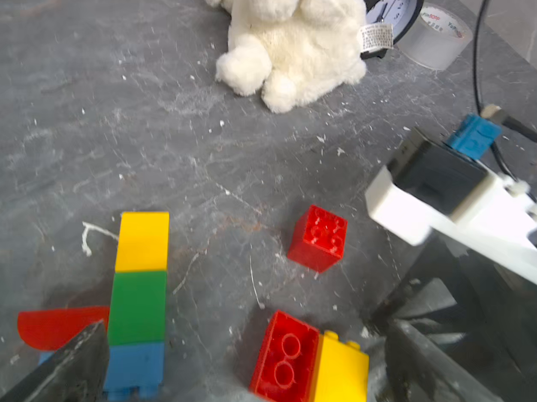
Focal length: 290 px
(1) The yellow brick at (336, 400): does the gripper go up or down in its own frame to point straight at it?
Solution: down
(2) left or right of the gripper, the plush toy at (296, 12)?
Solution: right
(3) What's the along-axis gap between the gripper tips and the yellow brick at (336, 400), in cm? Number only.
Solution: 3.5
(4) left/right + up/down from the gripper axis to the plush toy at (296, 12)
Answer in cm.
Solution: 4.7 right and 9.7 up
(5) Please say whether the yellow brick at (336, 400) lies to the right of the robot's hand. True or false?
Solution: true
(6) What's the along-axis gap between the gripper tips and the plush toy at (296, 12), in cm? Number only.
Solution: 24.4
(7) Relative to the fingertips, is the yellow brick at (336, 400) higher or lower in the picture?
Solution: lower
